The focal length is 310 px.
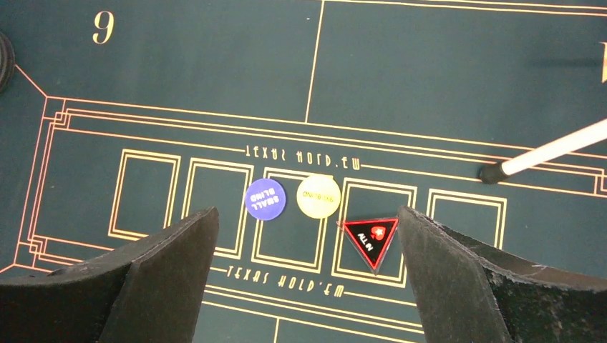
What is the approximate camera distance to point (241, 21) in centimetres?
37.6

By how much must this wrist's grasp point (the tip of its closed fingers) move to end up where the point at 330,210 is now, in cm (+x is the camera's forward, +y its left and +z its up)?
(19.3, -2.5, -1.2)

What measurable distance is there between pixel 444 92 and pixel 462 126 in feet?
0.137

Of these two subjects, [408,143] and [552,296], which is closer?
[552,296]

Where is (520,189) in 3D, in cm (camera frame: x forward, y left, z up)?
(31.9, -21.9, -1.4)

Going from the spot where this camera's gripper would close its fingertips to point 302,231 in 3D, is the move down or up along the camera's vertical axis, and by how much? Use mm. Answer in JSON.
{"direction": "down", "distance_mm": 36}

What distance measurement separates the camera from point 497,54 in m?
0.333

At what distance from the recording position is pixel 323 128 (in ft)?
1.154

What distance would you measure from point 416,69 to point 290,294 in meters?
0.285

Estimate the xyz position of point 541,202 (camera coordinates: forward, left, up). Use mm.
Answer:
(316, -239, -28)

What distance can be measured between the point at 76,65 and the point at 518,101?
534 mm

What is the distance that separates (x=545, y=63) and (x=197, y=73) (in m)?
0.391

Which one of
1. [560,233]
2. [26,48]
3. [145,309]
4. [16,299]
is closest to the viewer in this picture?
[16,299]

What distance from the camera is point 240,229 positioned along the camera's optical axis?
35.5cm

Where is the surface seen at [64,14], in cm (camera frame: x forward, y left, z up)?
(41.0, 32.6, 21.5)

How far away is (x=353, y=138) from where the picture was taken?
34.6 cm

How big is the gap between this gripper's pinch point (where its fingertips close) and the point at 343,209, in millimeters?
198

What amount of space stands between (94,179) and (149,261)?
37.3 cm

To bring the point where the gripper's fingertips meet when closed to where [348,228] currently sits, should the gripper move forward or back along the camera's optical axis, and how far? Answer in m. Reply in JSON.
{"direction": "forward", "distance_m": 0.189}

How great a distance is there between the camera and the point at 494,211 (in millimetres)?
321

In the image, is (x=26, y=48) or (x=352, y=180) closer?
(x=352, y=180)

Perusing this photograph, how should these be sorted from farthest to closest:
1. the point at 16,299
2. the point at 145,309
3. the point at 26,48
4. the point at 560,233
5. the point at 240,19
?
the point at 26,48, the point at 240,19, the point at 560,233, the point at 145,309, the point at 16,299

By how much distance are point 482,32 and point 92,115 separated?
1.558 feet

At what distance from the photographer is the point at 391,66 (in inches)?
13.66

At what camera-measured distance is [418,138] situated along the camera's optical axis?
0.337 metres

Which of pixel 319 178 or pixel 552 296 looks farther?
pixel 319 178

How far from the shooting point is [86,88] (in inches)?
15.58
